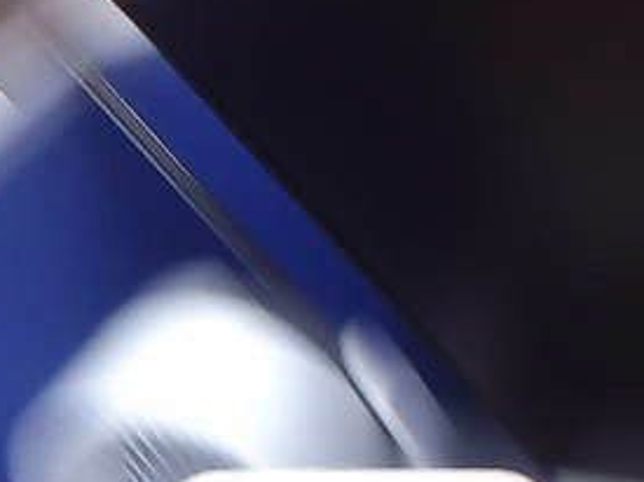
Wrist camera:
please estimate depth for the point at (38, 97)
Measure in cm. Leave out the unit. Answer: 71.4
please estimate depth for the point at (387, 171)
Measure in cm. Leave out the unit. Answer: 38.5
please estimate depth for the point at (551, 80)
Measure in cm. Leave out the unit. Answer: 30.1
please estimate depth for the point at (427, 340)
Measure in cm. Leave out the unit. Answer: 47.7
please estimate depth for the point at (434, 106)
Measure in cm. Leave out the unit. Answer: 34.0
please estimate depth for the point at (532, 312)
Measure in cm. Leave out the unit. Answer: 40.9
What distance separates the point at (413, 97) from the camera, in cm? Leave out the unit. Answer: 34.2
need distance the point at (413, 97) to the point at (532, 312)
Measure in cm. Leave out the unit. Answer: 11.3
